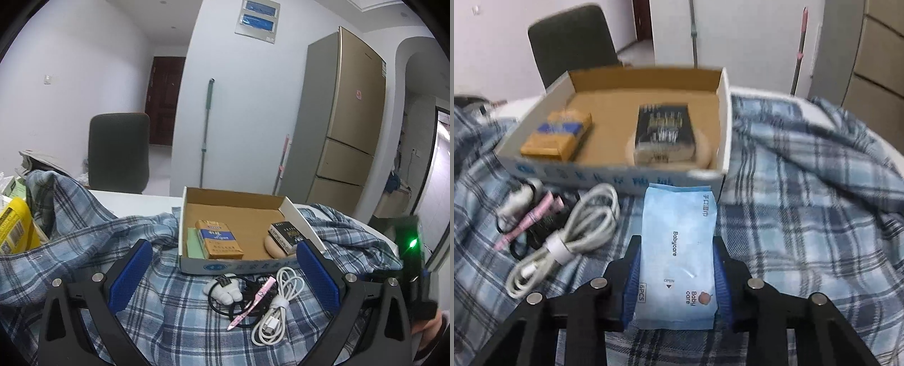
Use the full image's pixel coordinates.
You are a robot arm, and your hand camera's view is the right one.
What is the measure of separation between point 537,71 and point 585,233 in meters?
2.202

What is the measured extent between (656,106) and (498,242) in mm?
206

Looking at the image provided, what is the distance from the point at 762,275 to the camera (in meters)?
0.126

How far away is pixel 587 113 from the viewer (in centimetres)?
23.9

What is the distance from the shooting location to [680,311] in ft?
0.302

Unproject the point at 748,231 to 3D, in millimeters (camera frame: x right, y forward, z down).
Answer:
(53, 160, 38)

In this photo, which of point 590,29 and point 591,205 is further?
point 590,29

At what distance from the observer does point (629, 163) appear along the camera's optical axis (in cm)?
19.1

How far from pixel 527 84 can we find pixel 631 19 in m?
2.482

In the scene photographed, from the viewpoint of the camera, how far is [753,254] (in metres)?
0.141

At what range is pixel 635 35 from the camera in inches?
126.81

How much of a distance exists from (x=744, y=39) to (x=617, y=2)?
2.738 meters

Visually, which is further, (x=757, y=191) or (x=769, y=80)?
(x=769, y=80)

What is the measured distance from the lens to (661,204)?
0.123 m

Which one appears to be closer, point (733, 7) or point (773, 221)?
point (773, 221)

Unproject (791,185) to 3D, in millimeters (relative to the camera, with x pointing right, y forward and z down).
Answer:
(107, 188, 3)

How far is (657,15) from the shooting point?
0.961 meters
